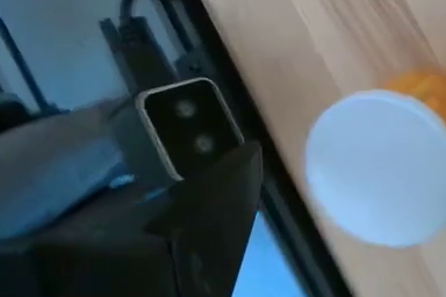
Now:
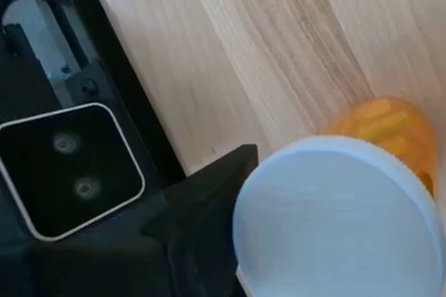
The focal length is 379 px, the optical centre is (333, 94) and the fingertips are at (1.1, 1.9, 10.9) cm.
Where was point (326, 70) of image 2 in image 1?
[394, 39]
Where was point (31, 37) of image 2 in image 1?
[152, 27]
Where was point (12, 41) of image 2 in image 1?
[140, 29]
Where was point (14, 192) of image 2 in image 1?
[161, 145]
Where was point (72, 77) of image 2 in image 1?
[180, 58]
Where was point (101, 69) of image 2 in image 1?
[203, 51]
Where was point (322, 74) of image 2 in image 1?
[390, 43]
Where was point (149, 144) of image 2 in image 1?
[241, 110]
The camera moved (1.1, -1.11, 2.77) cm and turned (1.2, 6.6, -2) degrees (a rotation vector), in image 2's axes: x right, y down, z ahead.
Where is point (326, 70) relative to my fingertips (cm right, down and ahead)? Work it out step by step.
Same point in image 1: (394, 39)
Lens distortion: small
Corrected for the turn = (394, 39) rotated by (-1.2, -6.6, 2) degrees = (351, 49)
Shift in x = 351 - 326 = 25 px
Pixels from centre = 351 - 333 = 18 px
Depth = (focal length × move right - pixels from centre × move ahead) / shift = (379 × 1.1 - 18 × 2.77) / 25 = (416.9 - 49.86) / 25 = 367.04 / 25 = 14.7 cm
Right of the camera = (x - centre x) × depth / focal length = (326 - 333) × 14.7 / 379 = -0.3 cm
Down from the camera = (y - centre y) × depth / focal length = (70 - 94) × 14.7 / 379 = -0.9 cm
From the fingertips = (right, down, depth) - fingertips = (-0.3, -0.9, 14.7) - (1.1, 1.9, 10.9) = (-1.4, -2.8, 3.8) cm
Between the fingers? no
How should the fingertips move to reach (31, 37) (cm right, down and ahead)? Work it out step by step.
Same point in image 1: (152, 27)
Lens distortion: small
Corrected for the turn = (152, 27) rotated by (-1.2, -6.6, 2) degrees = (98, 24)
Shift in x = 98 - 31 = 67 px
Pixels from centre = 98 - 333 = -235 px
Depth = (focal length × move right - pixels from centre × move ahead) / shift = (379 × 1.1 - (-235) × 2.77) / 67 = (416.9 - (-650.95)) / 67 = 1067.85 / 67 = 15.9 cm
Right of the camera = (x - centre x) × depth / focal length = (31 - 333) × 15.9 / 379 = -12.7 cm
Down from the camera = (y - centre y) × depth / focal length = (37 - 94) × 15.9 / 379 = -2.4 cm
From the fingertips = (right, down, depth) - fingertips = (-12.7, -2.4, 15.9) - (1.1, 1.9, 10.9) = (-13.8, -4.3, 5.0) cm
Between the fingers? no
